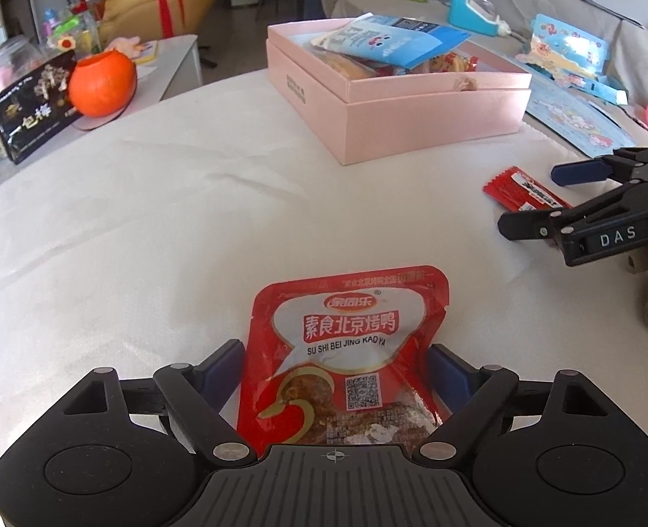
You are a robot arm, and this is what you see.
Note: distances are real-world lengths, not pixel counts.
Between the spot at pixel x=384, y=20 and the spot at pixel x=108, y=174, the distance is 31cm.
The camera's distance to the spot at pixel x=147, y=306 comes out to 18cm.
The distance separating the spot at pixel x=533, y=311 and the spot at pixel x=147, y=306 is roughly 22cm.
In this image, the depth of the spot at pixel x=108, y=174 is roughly 26cm.
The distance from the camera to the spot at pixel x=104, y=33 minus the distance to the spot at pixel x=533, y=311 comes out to 106cm.
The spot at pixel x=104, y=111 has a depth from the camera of 56cm.
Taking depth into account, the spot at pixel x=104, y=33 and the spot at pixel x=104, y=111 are 130cm apart.
